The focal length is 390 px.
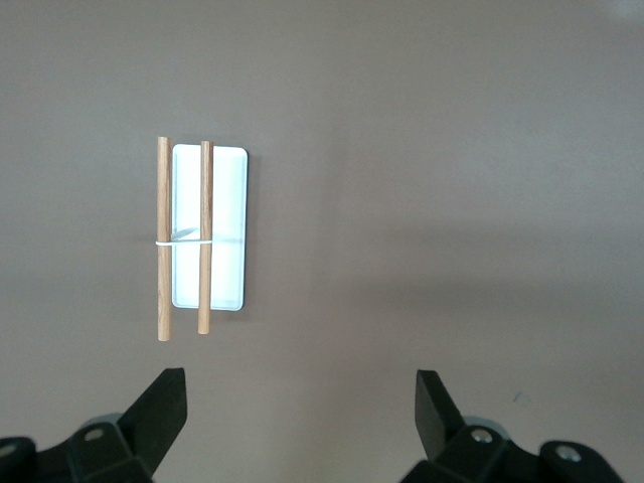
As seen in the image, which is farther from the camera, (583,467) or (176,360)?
(176,360)

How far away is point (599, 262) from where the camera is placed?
0.600m

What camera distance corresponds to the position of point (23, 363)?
0.606m

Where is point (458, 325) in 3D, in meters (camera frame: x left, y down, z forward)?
(-0.209, 0.125, 0.610)

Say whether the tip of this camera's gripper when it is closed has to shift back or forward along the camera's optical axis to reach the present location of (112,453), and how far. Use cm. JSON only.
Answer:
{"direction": "back", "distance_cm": 6.8}

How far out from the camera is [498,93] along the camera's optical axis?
0.561m

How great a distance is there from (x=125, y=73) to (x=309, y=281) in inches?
15.63

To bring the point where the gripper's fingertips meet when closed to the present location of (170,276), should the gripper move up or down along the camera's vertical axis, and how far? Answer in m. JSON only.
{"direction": "up", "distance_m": 0.025}

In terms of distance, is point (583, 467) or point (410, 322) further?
point (410, 322)

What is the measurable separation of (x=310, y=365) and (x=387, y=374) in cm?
12.4

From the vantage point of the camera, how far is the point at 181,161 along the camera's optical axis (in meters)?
0.561

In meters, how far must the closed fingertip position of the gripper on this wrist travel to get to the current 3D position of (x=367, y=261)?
0.437

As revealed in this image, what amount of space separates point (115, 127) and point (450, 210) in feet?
1.655

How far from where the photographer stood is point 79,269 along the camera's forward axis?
587 millimetres

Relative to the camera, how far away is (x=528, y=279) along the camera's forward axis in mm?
602

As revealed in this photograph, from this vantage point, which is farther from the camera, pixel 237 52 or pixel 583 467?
pixel 237 52

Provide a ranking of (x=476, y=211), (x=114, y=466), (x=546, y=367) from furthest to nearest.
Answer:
1. (x=546, y=367)
2. (x=476, y=211)
3. (x=114, y=466)

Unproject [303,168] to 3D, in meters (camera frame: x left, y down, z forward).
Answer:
(0.032, -0.113, 0.571)

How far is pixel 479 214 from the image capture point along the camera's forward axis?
0.586 meters

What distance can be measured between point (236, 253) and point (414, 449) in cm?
43.2

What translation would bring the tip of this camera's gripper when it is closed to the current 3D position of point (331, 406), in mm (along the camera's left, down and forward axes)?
(-21, 196, 462)

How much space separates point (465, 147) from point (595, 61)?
21.9 cm

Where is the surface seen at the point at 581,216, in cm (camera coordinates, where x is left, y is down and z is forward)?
(-39.0, -4.4, 58.9)

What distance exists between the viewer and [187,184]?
0.566 m

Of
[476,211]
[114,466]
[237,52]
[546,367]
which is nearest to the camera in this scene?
[114,466]

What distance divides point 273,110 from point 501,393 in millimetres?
569

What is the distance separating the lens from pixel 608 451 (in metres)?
0.647
